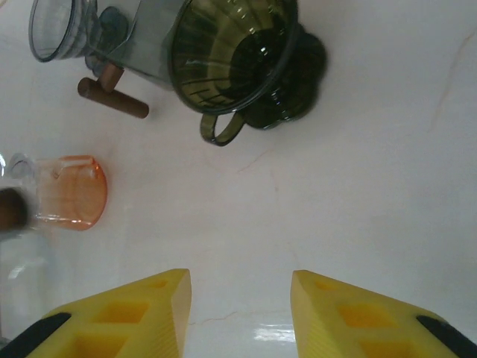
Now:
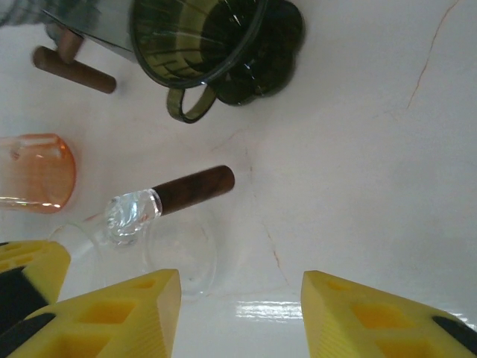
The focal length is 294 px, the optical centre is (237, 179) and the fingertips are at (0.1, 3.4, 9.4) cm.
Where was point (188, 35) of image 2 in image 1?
[219, 66]
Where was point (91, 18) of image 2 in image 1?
[128, 50]
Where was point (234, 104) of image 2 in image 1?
[260, 128]
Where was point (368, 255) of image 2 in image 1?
[395, 275]
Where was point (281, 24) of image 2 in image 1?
[305, 54]
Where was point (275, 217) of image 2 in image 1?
[299, 236]
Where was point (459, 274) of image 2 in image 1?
out of view
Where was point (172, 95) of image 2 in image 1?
[205, 120]
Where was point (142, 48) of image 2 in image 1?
[178, 78]
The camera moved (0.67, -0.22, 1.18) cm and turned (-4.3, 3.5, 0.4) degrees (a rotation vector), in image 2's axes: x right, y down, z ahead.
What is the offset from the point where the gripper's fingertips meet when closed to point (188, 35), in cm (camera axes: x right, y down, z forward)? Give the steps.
Same point in image 1: (219, 66)
Lens distortion: small
Corrected for the turn = (219, 66) rotated by (4.3, -3.5, -0.4) degrees = (199, 39)
Disparity in x = 199 − 188 = 11 px
Pixels from centre = 199 − 237 = -38 px
Depth = (focal length × move right − pixels from centre × move ahead) / disparity = (294 × 0.67 − (-38) × 1.18) / 11 = (196.98 − (-44.84)) / 11 = 241.82 / 11 = 22.0 cm
Right of the camera = (x − centre x) × depth / focal length = (188 − 237) × 22.0 / 294 = -3.7 cm
Down from the camera = (y − centre y) × depth / focal length = (35 − 179) × 22.0 / 294 = -10.8 cm
From the fingertips = (right, down, depth) − fingertips = (-3.7, -10.8, 22.0) − (0.1, 3.4, 9.4) = (-3.8, -14.2, 12.6) cm
Is that point where the fingertips would close? no
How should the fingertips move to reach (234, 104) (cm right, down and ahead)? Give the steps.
Same point in image 1: (260, 128)
Lens distortion: small
Corrected for the turn = (260, 128) rotated by (4.3, -3.5, -0.4) degrees = (242, 105)
Disparity in x = 242 − 234 = 8 px, too small to triangulate
Depth ≈ 24.7 cm
Right of the camera = (x − centre x) × depth / focal length = (234 − 237) × 24.7 / 294 = -0.3 cm
Down from the camera = (y − centre y) × depth / focal length = (104 − 179) × 24.7 / 294 = -6.3 cm
From the fingertips = (right, down, depth) − fingertips = (-0.3, -6.3, 24.7) − (0.1, 3.4, 9.4) = (-0.4, -9.7, 15.3) cm
Is that point where the fingertips would close? no
